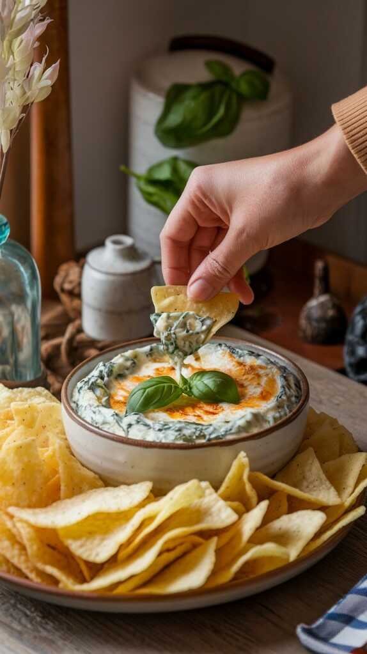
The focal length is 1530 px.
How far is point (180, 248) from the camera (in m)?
1.216
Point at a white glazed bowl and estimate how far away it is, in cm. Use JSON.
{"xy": [179, 456], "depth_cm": 101.4}
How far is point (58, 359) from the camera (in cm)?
141.4
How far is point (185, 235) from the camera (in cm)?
120.4
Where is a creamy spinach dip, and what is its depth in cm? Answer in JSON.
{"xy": [186, 411], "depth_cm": 105.9}
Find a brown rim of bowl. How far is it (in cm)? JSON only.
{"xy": [189, 445], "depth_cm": 101.0}
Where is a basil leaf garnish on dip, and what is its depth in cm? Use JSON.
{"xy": [187, 386], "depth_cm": 107.8}
